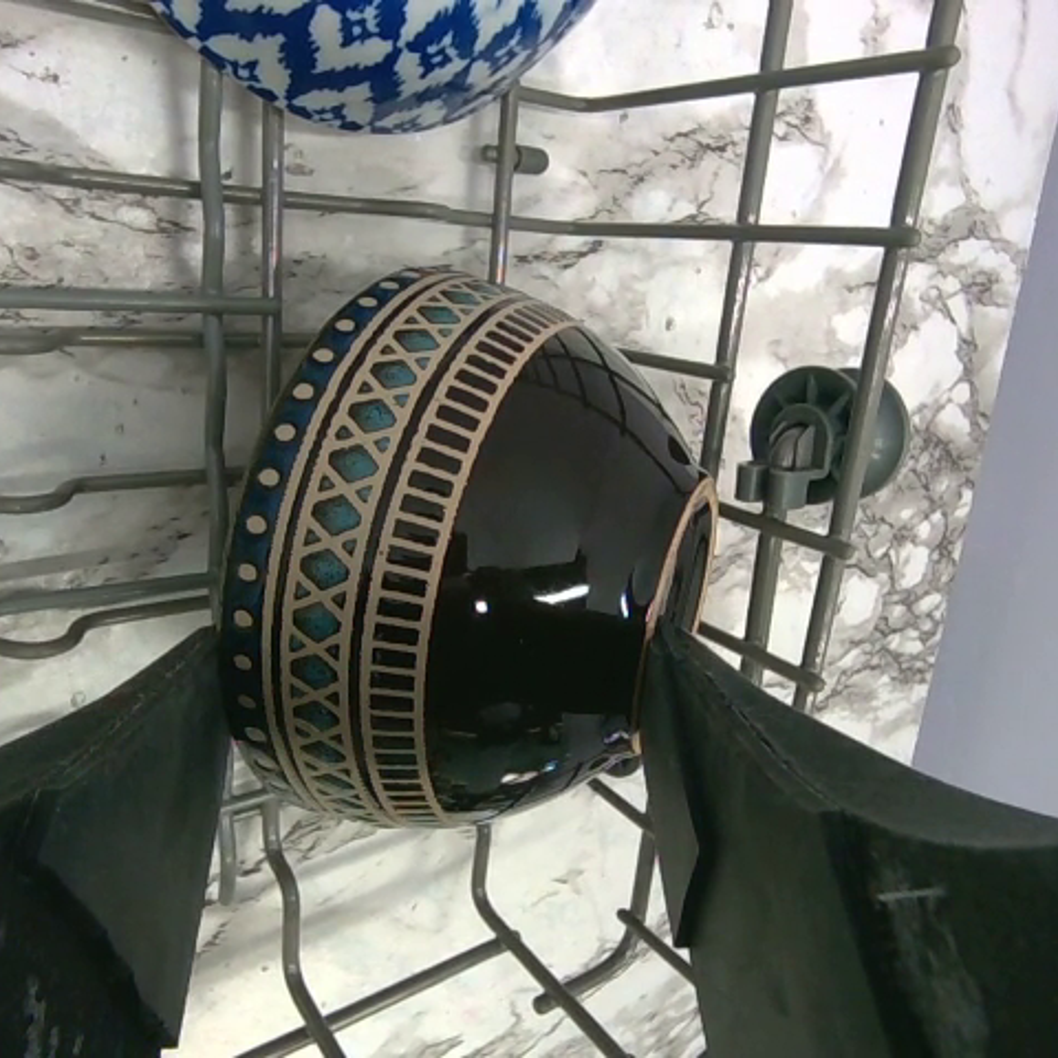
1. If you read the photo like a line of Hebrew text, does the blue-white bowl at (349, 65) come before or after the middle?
after
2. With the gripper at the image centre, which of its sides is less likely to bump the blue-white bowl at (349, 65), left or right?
right
